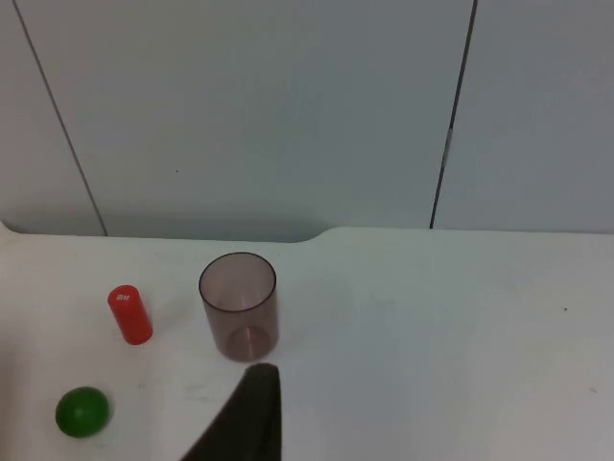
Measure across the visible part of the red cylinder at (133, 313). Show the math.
True span: about 2.8 cm
Opposite edges: (116, 321), (144, 309)
Apparent span = sqrt((144 - 116)^2 + (321 - 309)^2) = 30 px
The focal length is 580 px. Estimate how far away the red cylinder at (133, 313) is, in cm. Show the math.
Depth = focal length * true span / apparent span = 580 * 2.8 / 30 = 54.1 cm
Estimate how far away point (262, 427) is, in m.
0.089
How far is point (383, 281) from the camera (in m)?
0.654
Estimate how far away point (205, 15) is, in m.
0.519
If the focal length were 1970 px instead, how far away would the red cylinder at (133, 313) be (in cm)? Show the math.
Depth = focal length * true span / apparent span = 1970 * 2.8 / 30 = 183.9 cm
